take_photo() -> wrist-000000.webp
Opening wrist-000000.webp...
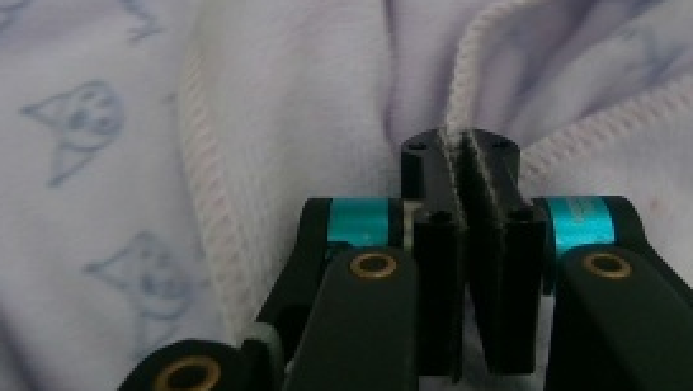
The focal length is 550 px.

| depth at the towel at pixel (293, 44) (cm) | 11.5 |
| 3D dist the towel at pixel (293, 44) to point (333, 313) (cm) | 7.0 |
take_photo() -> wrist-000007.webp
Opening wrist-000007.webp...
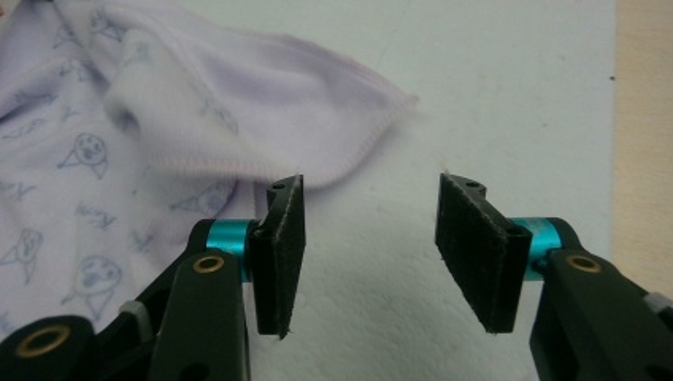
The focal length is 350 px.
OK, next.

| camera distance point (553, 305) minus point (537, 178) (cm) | -8.5 |
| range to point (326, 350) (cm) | 12.5 |
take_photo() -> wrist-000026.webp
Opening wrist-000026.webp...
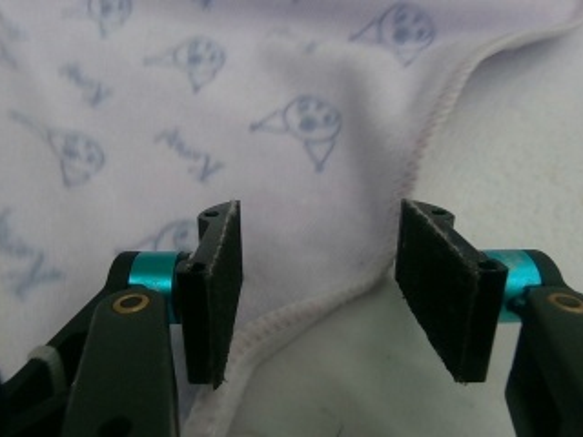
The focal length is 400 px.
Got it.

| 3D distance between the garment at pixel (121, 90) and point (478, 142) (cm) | 12.3 |
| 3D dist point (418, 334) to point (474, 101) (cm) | 8.3 |
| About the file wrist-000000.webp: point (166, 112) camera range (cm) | 13.4 |
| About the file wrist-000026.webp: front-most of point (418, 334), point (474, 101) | point (418, 334) |
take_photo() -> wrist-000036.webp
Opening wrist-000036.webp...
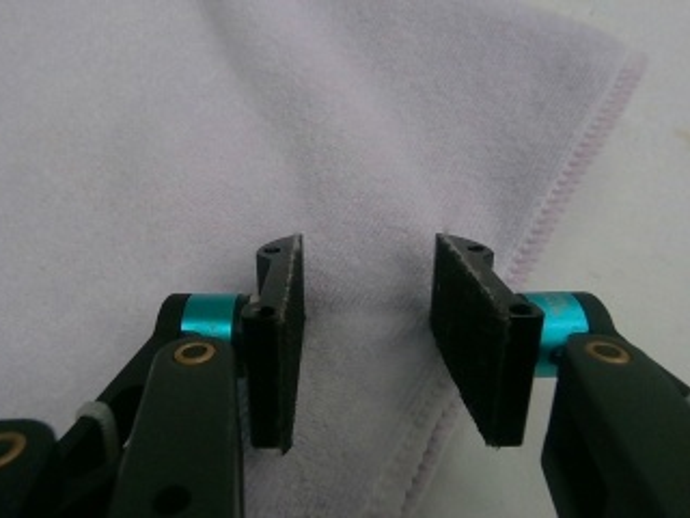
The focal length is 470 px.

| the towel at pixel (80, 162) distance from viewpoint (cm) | 12.3 |
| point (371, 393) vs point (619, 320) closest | point (371, 393) |
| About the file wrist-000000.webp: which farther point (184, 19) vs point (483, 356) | point (184, 19) |
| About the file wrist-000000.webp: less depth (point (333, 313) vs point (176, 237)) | point (333, 313) |
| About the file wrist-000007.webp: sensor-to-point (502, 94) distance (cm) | 18.2 |
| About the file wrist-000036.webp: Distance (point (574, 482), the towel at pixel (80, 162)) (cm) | 13.1 |
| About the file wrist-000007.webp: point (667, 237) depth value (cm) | 13.6 |
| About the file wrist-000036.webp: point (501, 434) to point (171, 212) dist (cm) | 8.5 |
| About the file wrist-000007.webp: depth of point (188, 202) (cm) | 13.9 |
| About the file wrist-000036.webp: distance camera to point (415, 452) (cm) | 10.0 |
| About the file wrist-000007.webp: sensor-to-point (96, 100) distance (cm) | 18.8 |
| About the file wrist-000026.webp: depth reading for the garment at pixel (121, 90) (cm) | 13.7 |
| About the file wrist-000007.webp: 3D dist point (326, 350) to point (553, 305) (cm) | 8.3 |
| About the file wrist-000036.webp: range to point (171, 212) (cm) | 11.2 |
